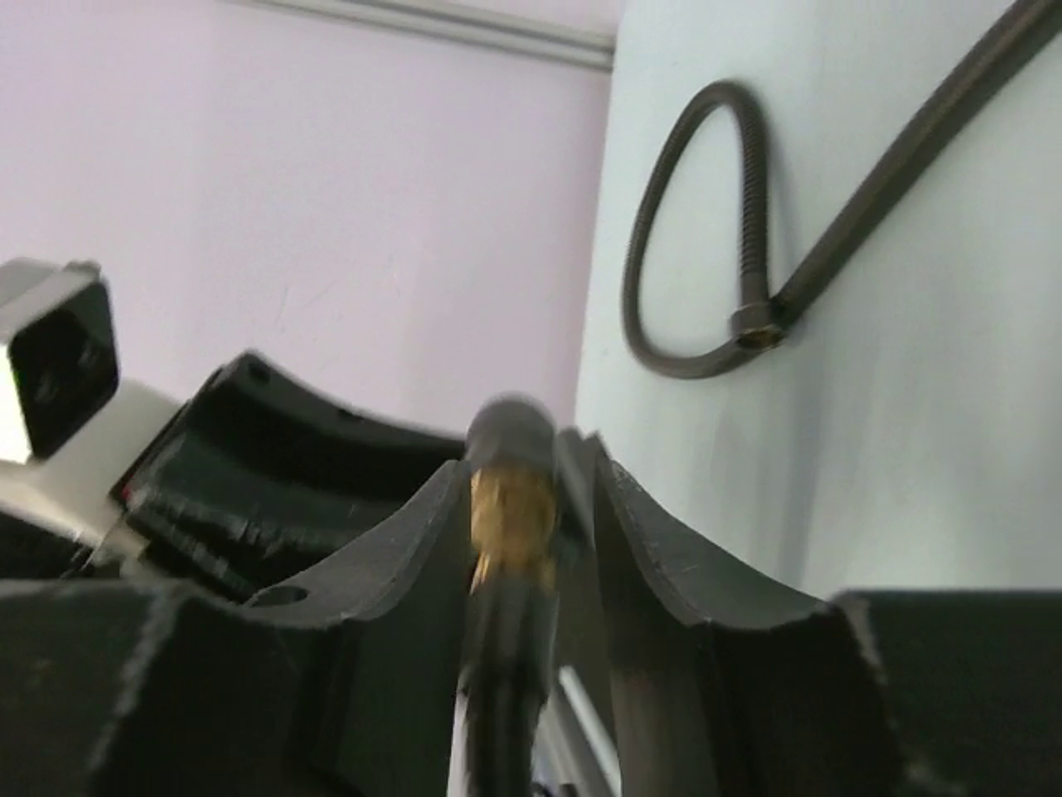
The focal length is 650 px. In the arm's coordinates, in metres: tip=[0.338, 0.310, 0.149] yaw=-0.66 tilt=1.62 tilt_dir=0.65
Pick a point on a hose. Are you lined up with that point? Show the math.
Hose: pixel (760, 322)
Spot straight below the gripper: (1041, 545)
Offset right in the picture ≈ -0.014 m
Offset up in the picture ≈ 0.129 m
Picture right, in the arm's axes = (cos(yaw), sin(yaw)) = (cos(-0.66), sin(-0.66)) = (0.790, -0.613)
Picture up, in the arm's axes = (-sin(yaw), cos(yaw)) = (0.613, 0.790)
Move = offset right × picture right + offset up × picture up = -0.014 × (0.790, -0.613) + 0.129 × (0.613, 0.790) = (0.068, 0.110) m
New position = tip + move = (0.338, 0.310) + (0.068, 0.110) = (0.406, 0.420) m
Length of the move = √(0.068² + 0.110²) = 0.129 m
Lined up (within 0.02 m)? 0.129 ≥ 0.02, so no
